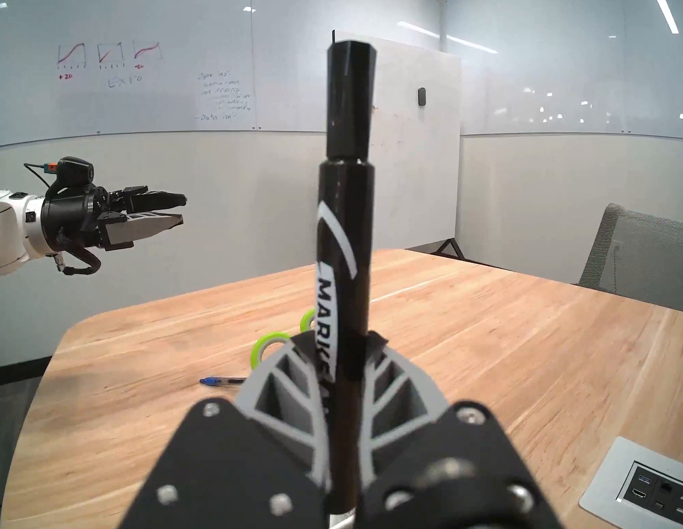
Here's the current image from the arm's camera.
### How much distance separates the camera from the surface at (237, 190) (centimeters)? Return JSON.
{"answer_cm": 200.2}

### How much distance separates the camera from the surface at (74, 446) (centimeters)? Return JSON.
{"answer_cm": 31.6}

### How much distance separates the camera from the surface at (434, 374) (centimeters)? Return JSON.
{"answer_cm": 45.3}

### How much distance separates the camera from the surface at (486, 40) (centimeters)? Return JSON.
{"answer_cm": 237.2}

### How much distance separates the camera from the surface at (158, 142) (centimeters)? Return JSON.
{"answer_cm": 167.4}

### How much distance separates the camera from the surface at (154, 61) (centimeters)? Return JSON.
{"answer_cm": 154.0}

